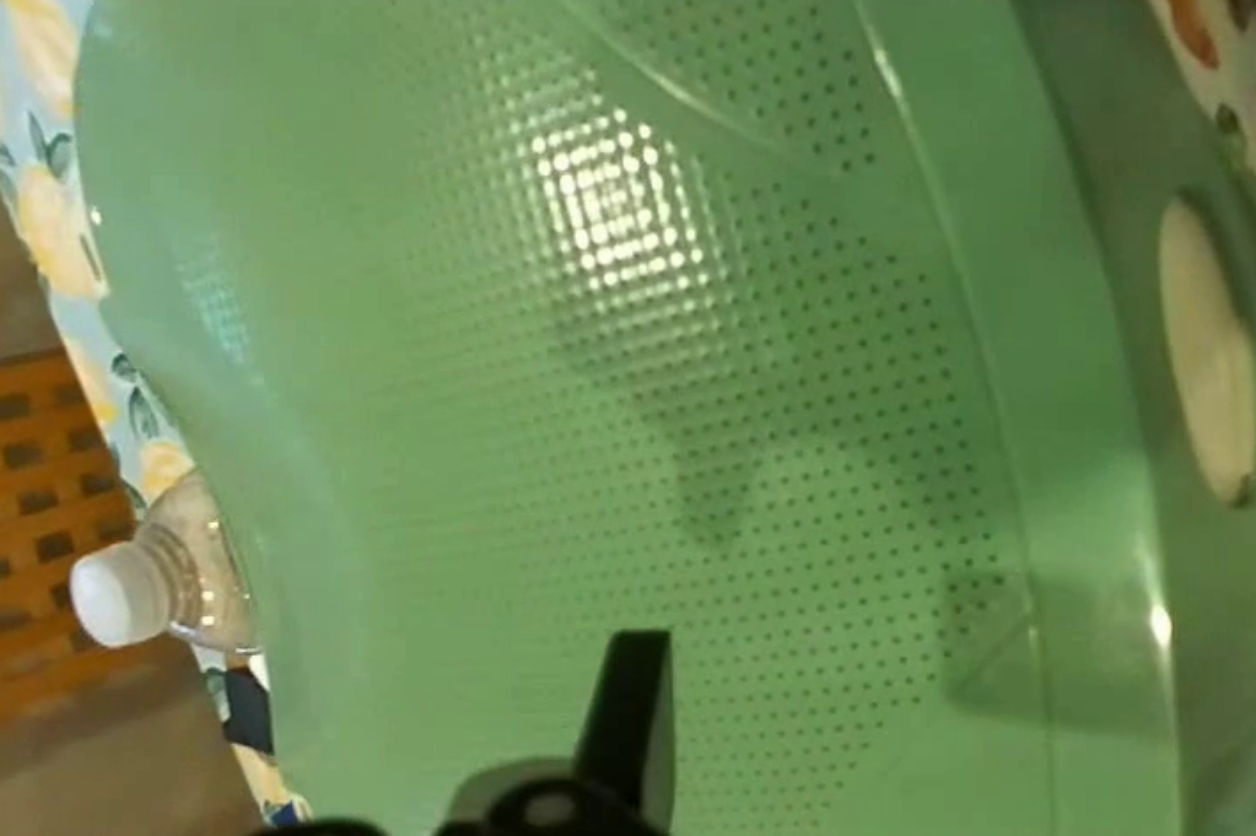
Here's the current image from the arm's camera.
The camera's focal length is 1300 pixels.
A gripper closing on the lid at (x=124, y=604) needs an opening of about 0.026 meters.
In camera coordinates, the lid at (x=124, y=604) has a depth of 0.370 meters.
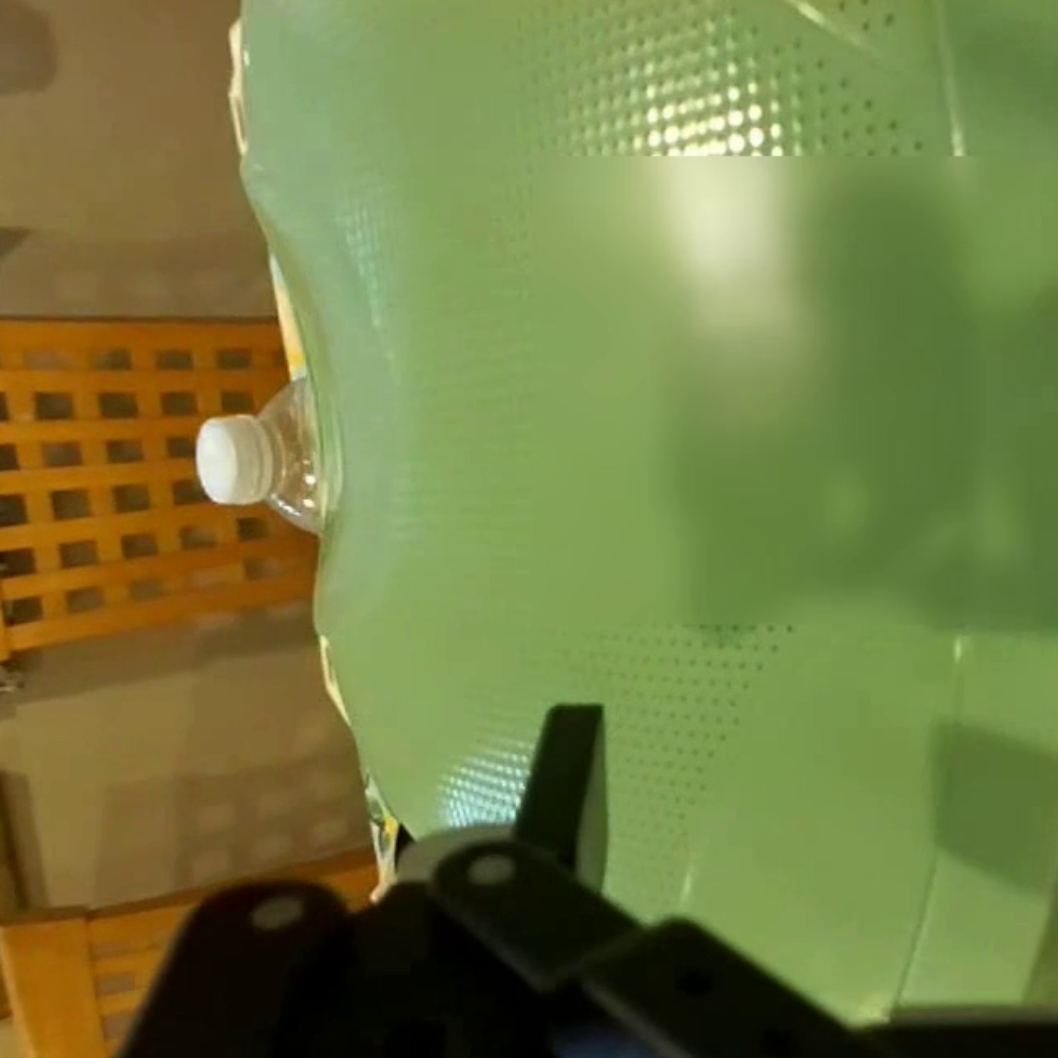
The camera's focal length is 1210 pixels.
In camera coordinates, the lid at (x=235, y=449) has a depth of 0.386 meters.
